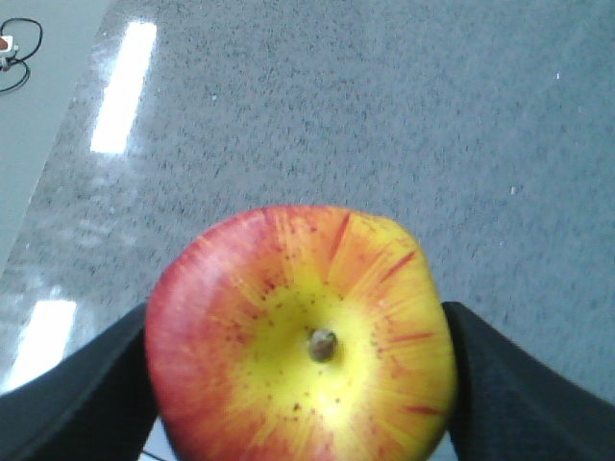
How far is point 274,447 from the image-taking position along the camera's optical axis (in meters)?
0.083

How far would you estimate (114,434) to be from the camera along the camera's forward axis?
8.4cm

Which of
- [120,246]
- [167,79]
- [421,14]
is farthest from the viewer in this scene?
[421,14]

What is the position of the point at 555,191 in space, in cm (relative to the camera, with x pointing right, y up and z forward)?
(21.1, 2.0, 40.6)

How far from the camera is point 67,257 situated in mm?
342

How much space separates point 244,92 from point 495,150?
0.772 ft

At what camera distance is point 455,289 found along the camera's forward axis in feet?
1.145

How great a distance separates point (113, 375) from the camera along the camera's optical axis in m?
0.083

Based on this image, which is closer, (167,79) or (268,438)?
(268,438)

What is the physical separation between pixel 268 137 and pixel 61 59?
157.7 centimetres

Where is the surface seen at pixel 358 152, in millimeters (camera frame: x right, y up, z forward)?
(46, 56, 416)

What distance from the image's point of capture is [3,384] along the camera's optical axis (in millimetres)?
294

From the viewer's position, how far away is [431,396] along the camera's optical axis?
88mm

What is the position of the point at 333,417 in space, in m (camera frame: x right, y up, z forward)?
(0.005, -0.037, 0.086)

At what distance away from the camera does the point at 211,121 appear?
42.3 cm

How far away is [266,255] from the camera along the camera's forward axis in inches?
3.68

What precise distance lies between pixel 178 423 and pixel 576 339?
330 mm

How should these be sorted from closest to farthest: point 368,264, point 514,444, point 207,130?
point 514,444 < point 368,264 < point 207,130

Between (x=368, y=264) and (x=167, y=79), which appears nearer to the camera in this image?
(x=368, y=264)

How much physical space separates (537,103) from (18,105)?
1.603 meters

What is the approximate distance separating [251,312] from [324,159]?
32.6cm

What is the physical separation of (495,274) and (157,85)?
336 mm

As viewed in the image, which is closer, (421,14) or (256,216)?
(256,216)
